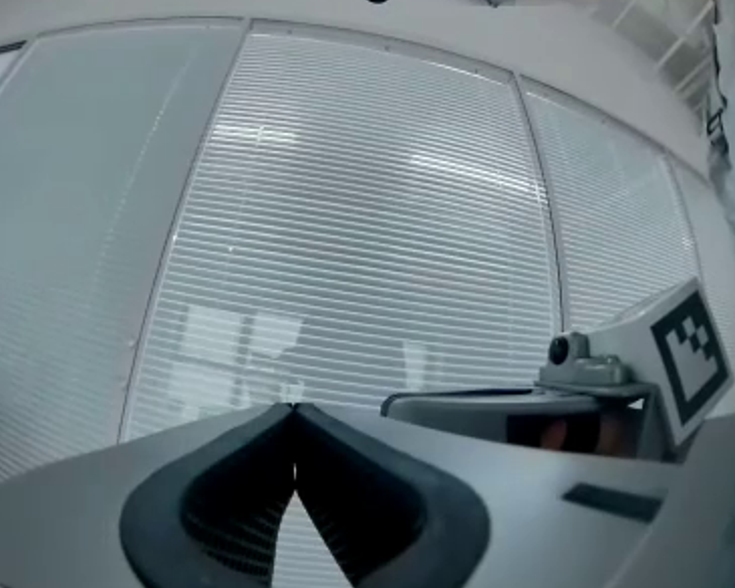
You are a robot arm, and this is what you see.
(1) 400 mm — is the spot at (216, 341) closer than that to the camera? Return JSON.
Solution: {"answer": false}
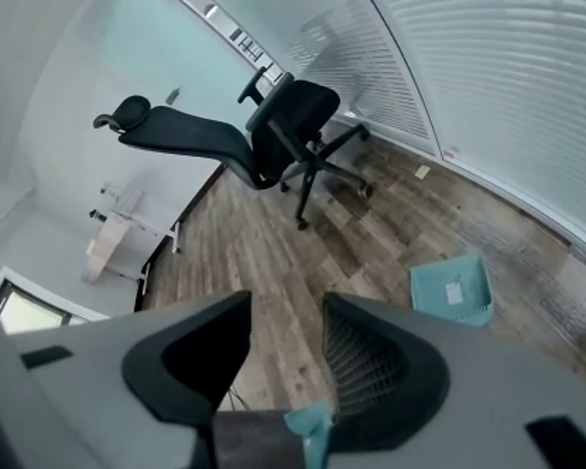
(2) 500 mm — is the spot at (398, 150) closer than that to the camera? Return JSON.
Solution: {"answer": false}
